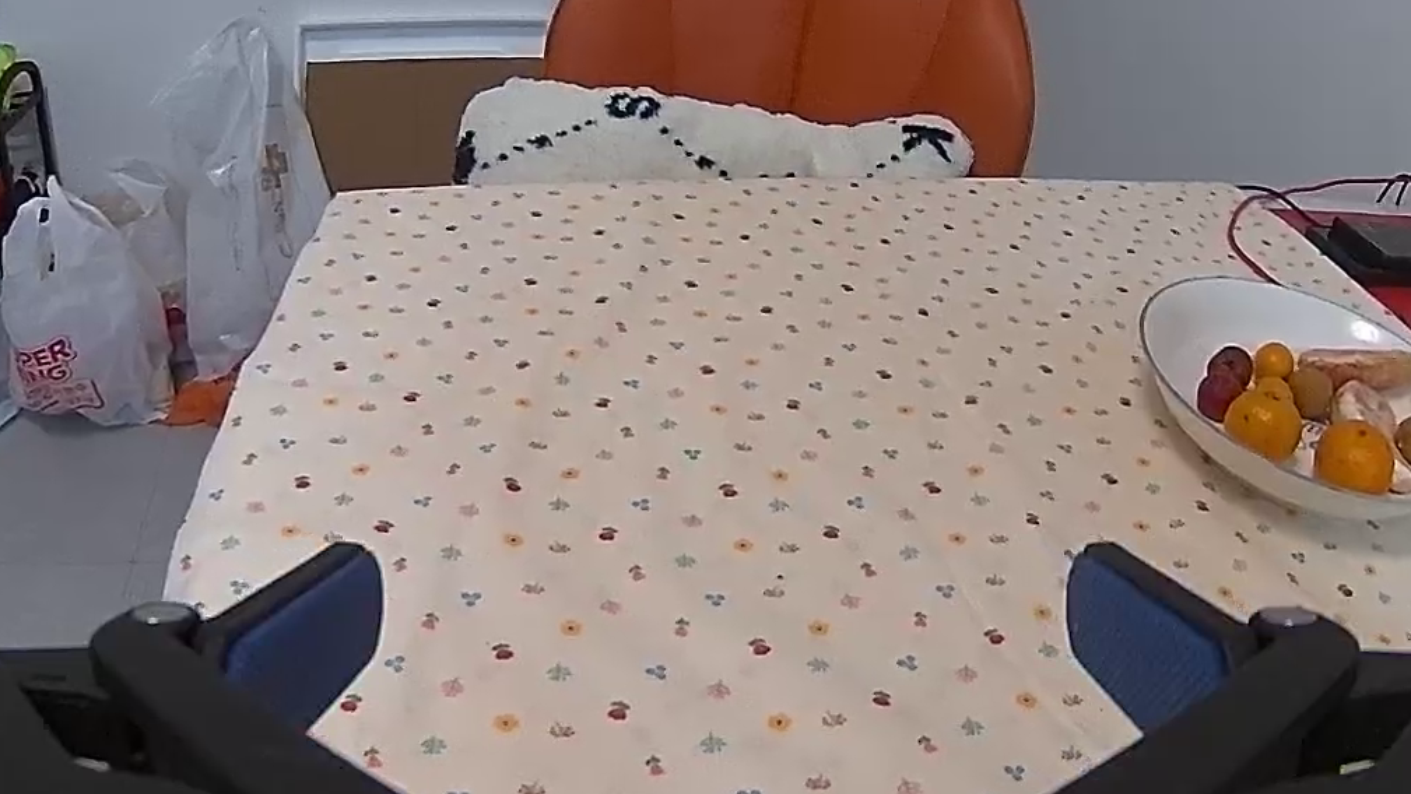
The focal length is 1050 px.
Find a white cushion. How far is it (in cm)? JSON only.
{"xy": [716, 141], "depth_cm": 94.1}
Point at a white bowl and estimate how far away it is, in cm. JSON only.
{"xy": [1192, 351], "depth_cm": 52.6}
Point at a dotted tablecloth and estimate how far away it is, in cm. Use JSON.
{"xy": [688, 379], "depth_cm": 49.2}
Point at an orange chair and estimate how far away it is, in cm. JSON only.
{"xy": [793, 30], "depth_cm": 102.3}
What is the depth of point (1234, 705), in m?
0.07
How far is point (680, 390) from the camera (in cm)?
48.2
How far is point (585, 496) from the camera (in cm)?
41.1
